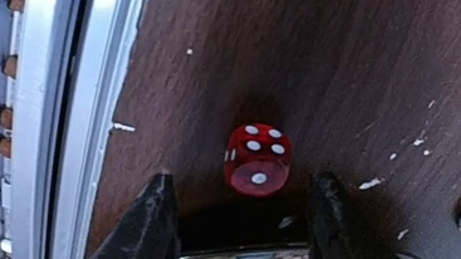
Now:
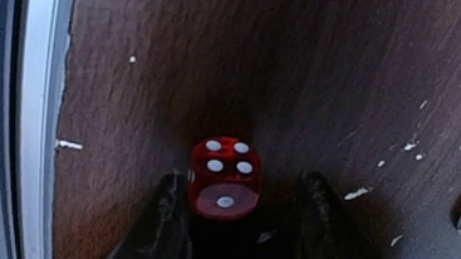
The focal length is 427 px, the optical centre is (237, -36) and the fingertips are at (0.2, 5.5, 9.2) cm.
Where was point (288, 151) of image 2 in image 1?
[314, 139]
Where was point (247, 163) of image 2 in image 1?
[280, 146]
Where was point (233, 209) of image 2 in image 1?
[264, 185]
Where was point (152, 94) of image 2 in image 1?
[203, 83]
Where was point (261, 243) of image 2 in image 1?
[283, 228]
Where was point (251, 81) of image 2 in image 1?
[288, 74]
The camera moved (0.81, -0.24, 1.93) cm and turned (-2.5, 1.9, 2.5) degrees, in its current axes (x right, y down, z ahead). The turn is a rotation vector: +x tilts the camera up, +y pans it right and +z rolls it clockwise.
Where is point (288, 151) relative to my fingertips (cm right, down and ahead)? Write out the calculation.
Match in image 1: (314, 139)
Lens distortion: large, but it has little effect on this depth
With the camera's turn undone = (314, 139) rotated by (2.5, -1.9, -2.5) degrees = (305, 114)
Shift in y = 114 - 151 = -37 px
Pixels from centre = 114 - (-36) = 150 px
Depth = (focal length · move down - pixels from centre · move ahead) / shift = (427 · (-0.24) - 150 · 1.93) / (-37) = (-102.48 - 289.5) / (-37) = -391.98 / (-37) = 10.6 cm
Right of the camera ≈ 1.4 cm
Down from the camera ≈ 5.0 cm
From the fingertips = (right, down, depth) - fingertips = (1.4, 5.0, 10.6) - (0.2, 5.5, 9.2) = (1.2, -0.5, 1.4) cm
Between the fingers? maybe
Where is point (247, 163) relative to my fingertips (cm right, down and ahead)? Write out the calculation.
Match in image 1: (280, 146)
Lens distortion: large, but it has little effect on this depth
With the camera's turn undone = (280, 146) rotated by (2.5, -1.9, -2.5) degrees = (272, 122)
Shift in y = 122 - 163 = -41 px
Pixels from centre = 122 - (-36) = 158 px
Depth = (focal length · move down - pixels from centre · move ahead) / shift = (427 · (-0.24) - 158 · 1.93) / (-41) = (-102.48 - 304.94) / (-41) = -407.42 / (-41) = 9.9 cm
Right of the camera ≈ 0.3 cm
Down from the camera ≈ 5.0 cm
From the fingertips = (right, down, depth) - fingertips = (0.3, 5.0, 9.9) - (0.2, 5.5, 9.2) = (0.1, -0.5, 0.7) cm
Between the fingers? maybe
